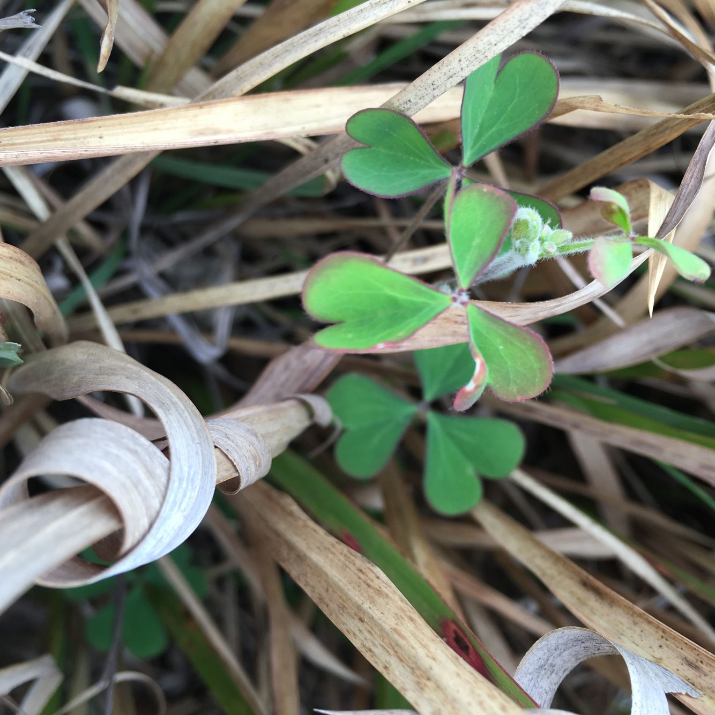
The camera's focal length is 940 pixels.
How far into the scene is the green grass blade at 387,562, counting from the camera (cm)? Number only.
8.9
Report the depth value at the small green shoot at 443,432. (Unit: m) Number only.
0.104
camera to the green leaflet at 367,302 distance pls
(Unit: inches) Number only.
2.9
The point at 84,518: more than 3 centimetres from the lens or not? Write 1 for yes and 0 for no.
1
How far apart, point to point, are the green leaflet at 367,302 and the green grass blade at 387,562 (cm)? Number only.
2.8
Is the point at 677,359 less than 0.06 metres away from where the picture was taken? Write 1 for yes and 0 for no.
0
